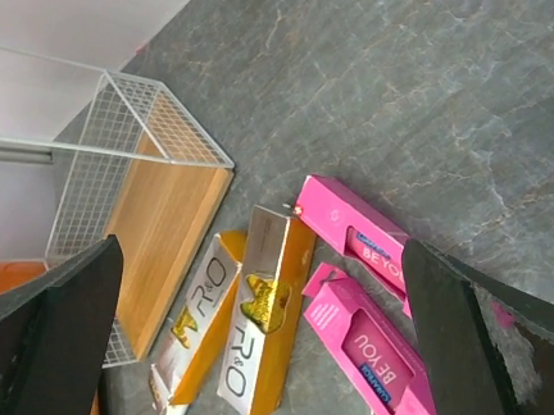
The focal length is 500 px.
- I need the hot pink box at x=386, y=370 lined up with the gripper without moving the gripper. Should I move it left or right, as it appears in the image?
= left
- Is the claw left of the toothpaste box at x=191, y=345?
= No
